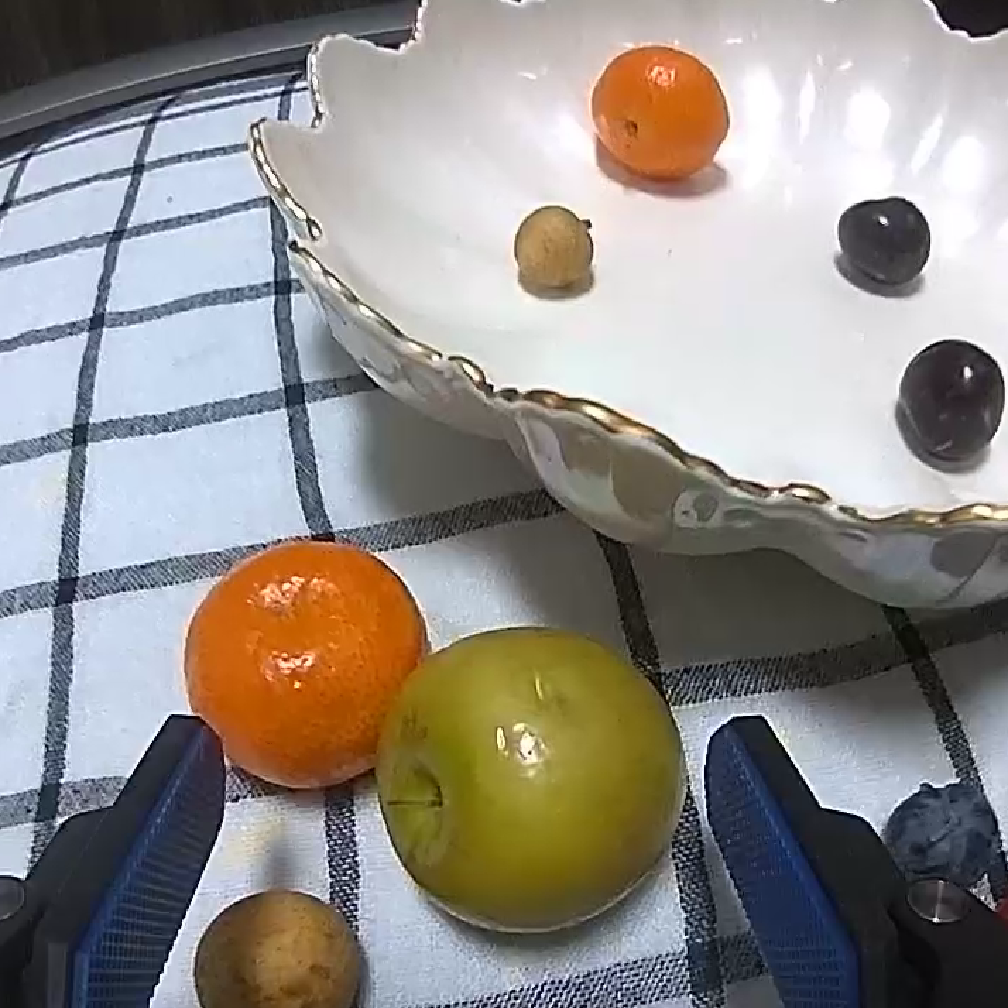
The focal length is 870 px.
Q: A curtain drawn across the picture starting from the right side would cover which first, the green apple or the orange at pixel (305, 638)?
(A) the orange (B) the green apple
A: (B)
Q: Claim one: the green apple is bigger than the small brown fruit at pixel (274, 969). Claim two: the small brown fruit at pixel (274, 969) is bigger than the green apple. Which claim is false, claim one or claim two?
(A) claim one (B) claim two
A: (B)
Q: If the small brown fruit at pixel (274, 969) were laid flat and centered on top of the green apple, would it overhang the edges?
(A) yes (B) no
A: (B)
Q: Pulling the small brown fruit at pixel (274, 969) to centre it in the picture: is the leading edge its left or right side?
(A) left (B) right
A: (B)
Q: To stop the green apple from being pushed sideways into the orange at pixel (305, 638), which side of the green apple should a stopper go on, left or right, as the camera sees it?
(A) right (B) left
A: (B)
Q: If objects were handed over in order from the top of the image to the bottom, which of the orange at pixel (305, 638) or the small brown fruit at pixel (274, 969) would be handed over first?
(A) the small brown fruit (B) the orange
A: (B)
